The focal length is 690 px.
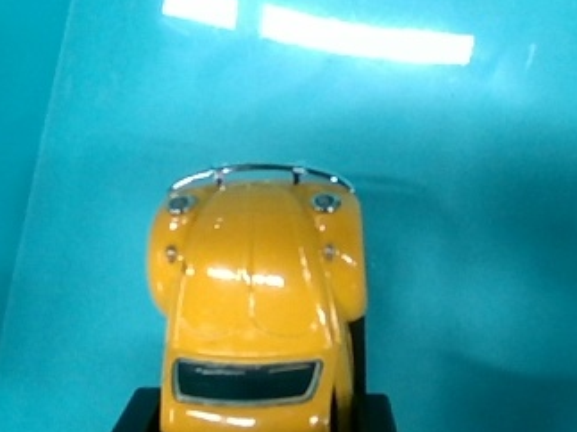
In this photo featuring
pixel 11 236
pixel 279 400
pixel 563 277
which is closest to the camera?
pixel 279 400

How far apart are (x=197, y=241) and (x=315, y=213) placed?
24 millimetres

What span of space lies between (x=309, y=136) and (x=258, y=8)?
0.041 m

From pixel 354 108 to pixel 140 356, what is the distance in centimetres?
10.6

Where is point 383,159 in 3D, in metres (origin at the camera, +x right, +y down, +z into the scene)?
(0.028, -0.017, 0.206)

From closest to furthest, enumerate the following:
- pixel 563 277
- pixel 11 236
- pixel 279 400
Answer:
1. pixel 279 400
2. pixel 563 277
3. pixel 11 236

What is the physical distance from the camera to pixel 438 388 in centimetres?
21.3

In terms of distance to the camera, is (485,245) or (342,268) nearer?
(342,268)

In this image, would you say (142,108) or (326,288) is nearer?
(326,288)

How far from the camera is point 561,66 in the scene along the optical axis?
0.628 feet

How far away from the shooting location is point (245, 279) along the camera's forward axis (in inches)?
5.23

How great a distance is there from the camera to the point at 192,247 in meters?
0.136

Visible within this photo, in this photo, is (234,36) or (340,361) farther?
(234,36)

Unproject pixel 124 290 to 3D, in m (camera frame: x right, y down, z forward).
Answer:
(-0.053, 0.024, 0.226)

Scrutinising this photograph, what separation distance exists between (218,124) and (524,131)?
0.297ft

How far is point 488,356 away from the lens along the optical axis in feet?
0.681

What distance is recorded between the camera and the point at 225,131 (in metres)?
0.212

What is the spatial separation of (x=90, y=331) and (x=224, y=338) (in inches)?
4.43

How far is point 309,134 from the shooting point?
208 millimetres

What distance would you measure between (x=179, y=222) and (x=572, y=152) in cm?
11.7

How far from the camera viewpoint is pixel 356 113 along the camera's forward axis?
8.07 inches

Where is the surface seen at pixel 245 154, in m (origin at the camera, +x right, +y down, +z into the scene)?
(-0.013, -0.019, 0.212)

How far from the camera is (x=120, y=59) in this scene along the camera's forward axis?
214 millimetres
